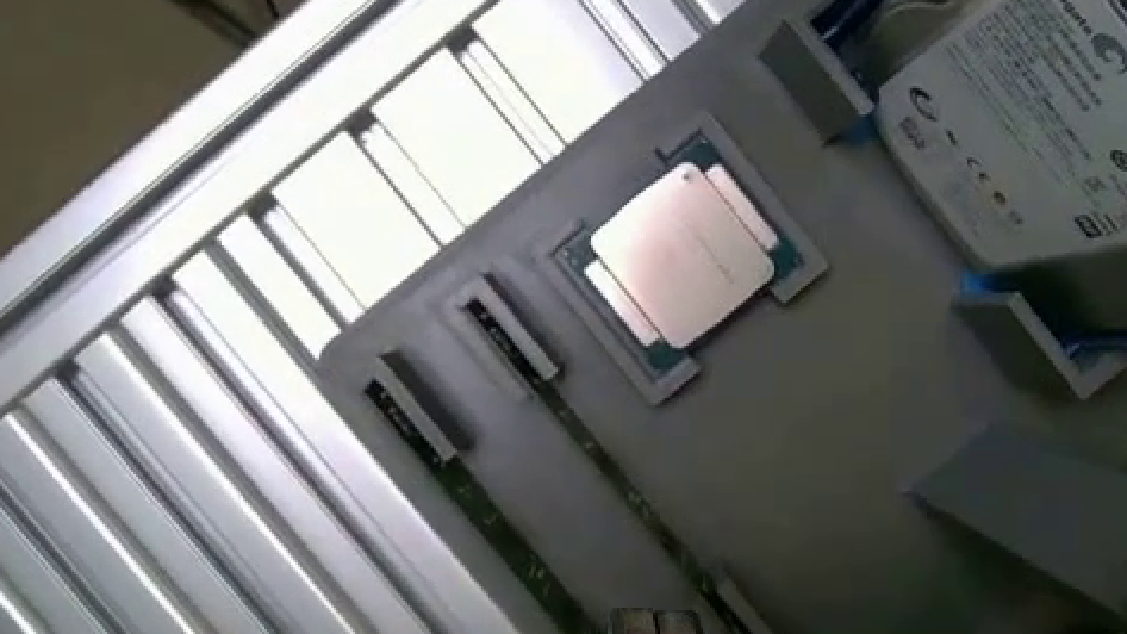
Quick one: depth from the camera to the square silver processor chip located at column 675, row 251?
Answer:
approx. 0.263 meters
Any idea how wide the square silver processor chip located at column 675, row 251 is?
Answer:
approx. 0.048 meters
